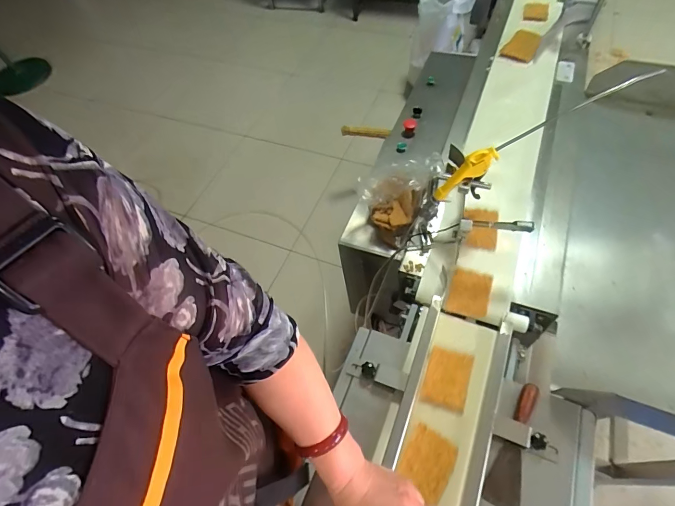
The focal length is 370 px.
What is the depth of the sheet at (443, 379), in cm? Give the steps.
Edge pixels: (455, 350), (439, 407)
Real size ≈ 9.7 cm
Size in pixels = √((455 − 439)² + (407 − 350)²) = 59 px
Distance = focal length × real size ÷ size in pixels = 370 × 9.7 ÷ 59 = 60.8 cm
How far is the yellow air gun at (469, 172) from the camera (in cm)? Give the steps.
Edge pixels: (433, 194), (498, 153)
Real size ≈ 14.3 cm
Size in pixels = √((498 − 433)² + (194 − 153)²) = 77 px
Distance = focal length × real size ÷ size in pixels = 370 × 14.3 ÷ 77 = 68.7 cm
